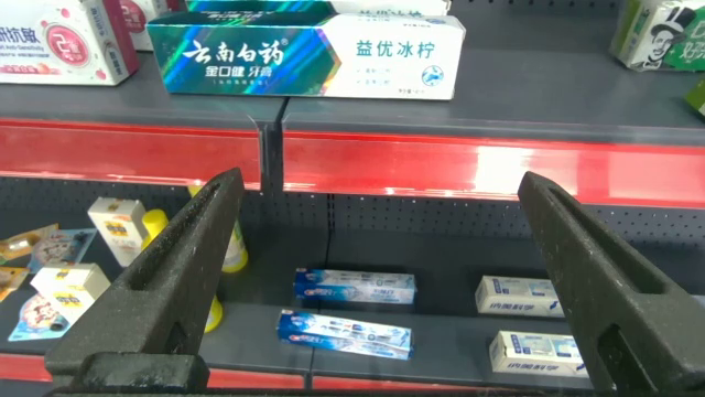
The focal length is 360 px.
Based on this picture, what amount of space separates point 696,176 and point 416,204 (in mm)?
474

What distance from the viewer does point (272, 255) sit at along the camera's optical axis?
0.667 meters

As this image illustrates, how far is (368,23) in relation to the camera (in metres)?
0.234

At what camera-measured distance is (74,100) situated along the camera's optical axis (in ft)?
0.846

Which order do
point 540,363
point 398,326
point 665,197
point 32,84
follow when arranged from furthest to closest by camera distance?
point 398,326 > point 540,363 > point 32,84 > point 665,197

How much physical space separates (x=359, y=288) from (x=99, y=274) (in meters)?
0.371

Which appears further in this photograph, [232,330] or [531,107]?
[232,330]

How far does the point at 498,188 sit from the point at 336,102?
0.130 meters

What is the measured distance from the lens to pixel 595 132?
235 millimetres

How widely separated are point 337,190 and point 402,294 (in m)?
0.400

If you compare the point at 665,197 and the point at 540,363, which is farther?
the point at 540,363

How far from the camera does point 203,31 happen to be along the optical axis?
246mm

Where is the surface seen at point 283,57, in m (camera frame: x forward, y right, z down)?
(0.251, -0.050, -0.103)

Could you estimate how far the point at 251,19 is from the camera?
0.251 m

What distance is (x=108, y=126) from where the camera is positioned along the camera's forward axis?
243 millimetres

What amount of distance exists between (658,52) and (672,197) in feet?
0.500

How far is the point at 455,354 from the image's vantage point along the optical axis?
550 mm

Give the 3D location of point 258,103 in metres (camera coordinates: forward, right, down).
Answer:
(0.265, -0.071, -0.076)

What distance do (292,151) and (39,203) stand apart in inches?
31.79

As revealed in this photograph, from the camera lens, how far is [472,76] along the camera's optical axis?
29.5cm

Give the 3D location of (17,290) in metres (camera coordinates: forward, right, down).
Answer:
(0.575, -0.552, 0.140)

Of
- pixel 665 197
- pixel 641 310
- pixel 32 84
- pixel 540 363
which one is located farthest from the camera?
pixel 540 363

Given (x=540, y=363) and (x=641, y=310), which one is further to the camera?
(x=540, y=363)
